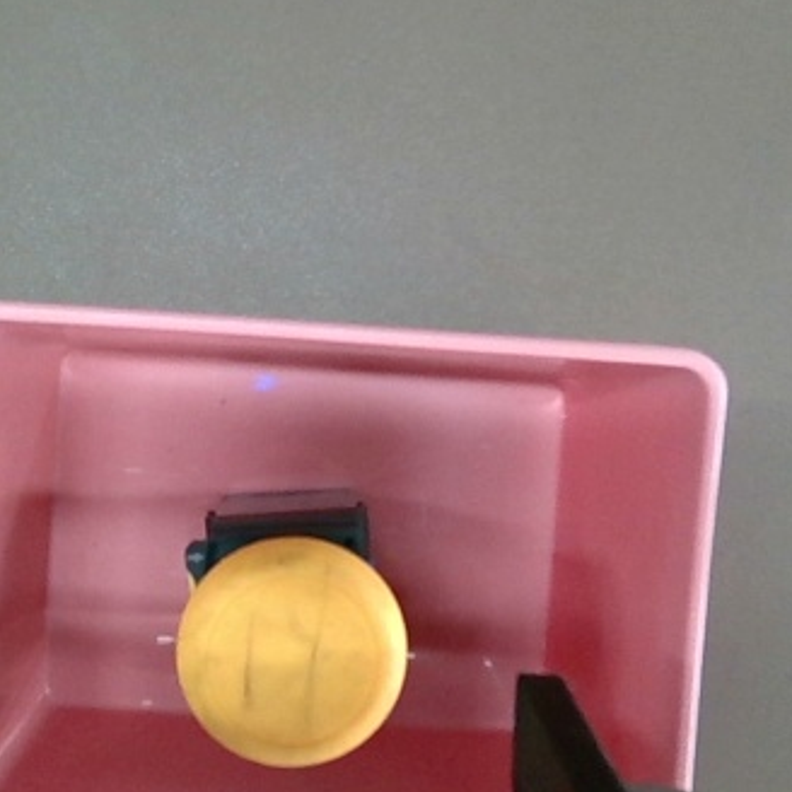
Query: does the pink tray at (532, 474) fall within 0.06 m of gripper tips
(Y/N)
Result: N
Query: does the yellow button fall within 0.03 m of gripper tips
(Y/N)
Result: Y
